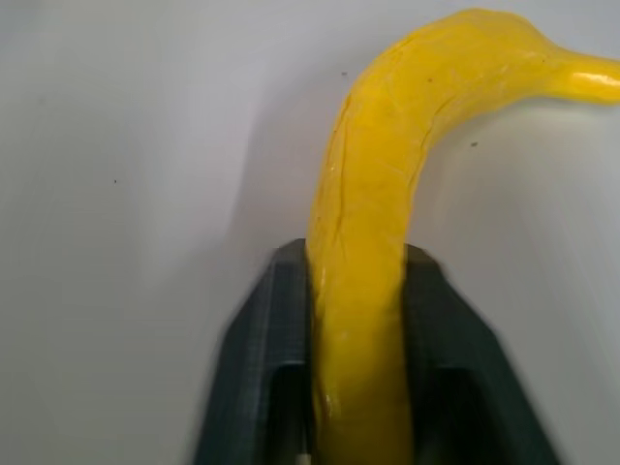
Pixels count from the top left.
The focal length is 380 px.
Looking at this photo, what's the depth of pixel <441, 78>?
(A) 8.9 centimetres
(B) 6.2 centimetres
(A)
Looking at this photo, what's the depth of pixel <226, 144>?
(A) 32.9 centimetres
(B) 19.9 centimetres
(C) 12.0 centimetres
(C)
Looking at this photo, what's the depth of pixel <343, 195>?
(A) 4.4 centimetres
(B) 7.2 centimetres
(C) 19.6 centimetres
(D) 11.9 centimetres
(B)
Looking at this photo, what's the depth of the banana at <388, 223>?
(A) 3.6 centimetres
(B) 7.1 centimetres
(B)
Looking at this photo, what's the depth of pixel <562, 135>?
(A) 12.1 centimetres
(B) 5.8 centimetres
(A)
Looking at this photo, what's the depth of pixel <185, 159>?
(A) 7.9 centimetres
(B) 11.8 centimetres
(B)
